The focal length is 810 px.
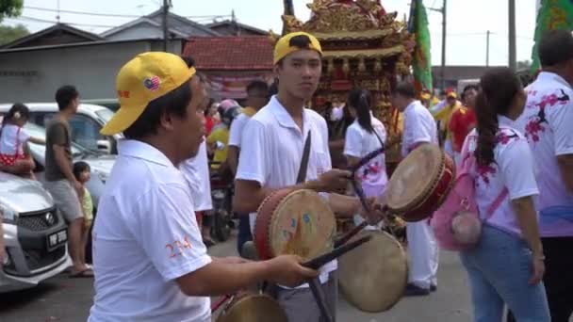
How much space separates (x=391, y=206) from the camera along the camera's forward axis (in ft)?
11.8

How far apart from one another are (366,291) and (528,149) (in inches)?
43.3

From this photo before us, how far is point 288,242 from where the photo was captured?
3025mm

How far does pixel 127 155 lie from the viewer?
2.44 metres

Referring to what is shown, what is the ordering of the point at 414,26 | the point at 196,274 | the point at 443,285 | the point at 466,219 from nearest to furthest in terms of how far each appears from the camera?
the point at 196,274, the point at 466,219, the point at 443,285, the point at 414,26

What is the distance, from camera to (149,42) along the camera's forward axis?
31.9 metres

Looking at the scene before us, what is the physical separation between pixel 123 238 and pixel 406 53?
6.61 metres

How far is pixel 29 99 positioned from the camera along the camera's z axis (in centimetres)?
3155

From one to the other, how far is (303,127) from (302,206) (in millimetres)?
899

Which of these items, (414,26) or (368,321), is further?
(414,26)

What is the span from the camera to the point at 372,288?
11.7 feet

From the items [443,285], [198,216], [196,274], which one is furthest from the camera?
[443,285]

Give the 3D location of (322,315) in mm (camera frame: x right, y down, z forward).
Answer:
(144, 617, 3225)

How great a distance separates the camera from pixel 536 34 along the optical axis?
6.79 m

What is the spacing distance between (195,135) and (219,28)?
54.8 meters

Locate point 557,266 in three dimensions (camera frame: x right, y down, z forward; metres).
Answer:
(1.45, 0.57, 4.33)

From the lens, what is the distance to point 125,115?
2.43m

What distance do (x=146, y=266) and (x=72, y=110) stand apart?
604 cm

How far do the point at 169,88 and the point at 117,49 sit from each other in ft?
96.3

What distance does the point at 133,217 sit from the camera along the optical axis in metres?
2.32

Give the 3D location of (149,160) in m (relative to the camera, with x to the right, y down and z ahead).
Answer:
(-0.40, 0.00, 2.38)

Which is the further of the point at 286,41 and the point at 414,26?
the point at 414,26

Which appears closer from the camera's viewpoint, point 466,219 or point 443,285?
point 466,219
